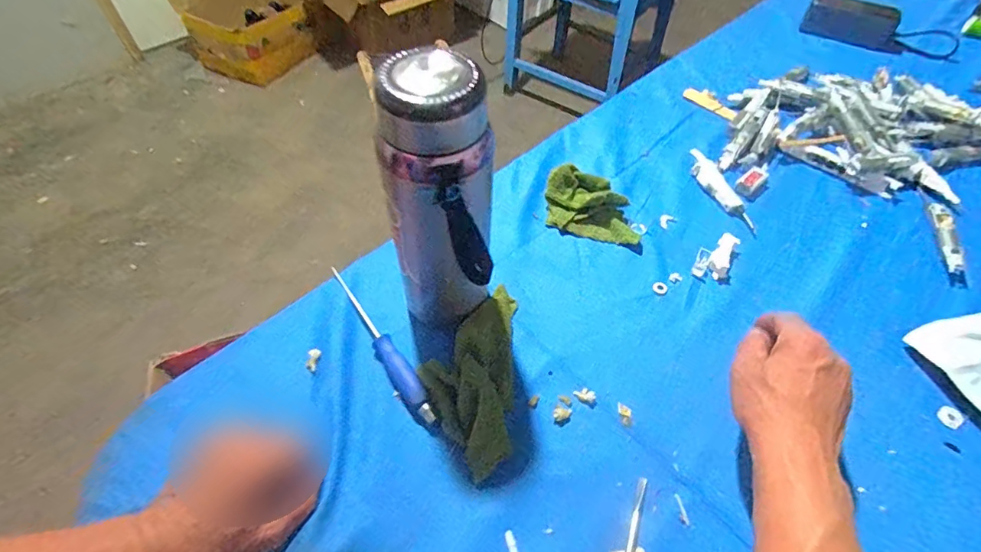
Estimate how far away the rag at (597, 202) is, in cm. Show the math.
Edges: (546, 214), (641, 236)
True size across the view ≈ 10.6 cm
Size in pixels = √((641 - 546)² + (236 - 214)²) = 98 px
Focal length ≈ 480 px
Distance = focal length · true size / size in pixels = 480 · 10.6 / 98 = 51.9 cm
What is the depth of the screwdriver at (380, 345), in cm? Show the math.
Edges: (335, 268), (424, 426)
True size across the view ≈ 16.4 cm
Size in pixels = √((424 - 335)² + (426 - 268)²) = 181 px
Distance = focal length · true size / size in pixels = 480 · 16.4 / 181 = 43.5 cm
